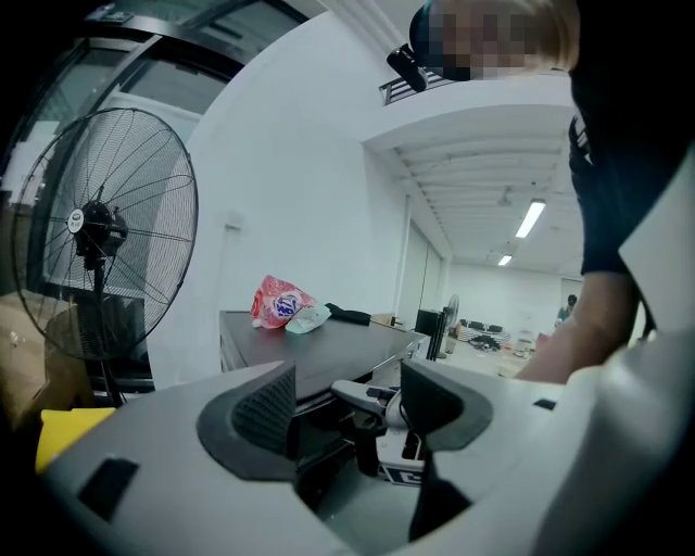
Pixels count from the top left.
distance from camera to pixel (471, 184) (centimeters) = 180.7
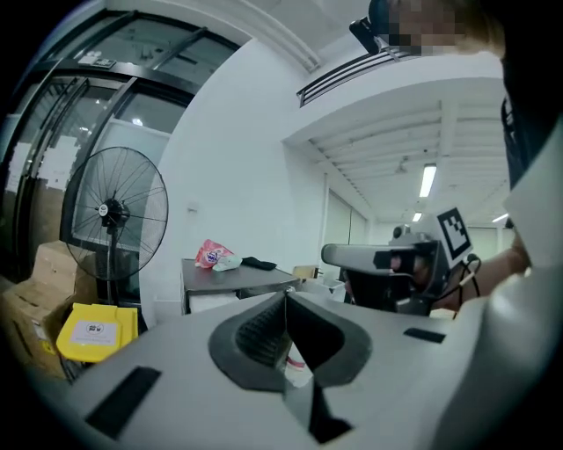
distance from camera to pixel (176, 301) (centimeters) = 88.1
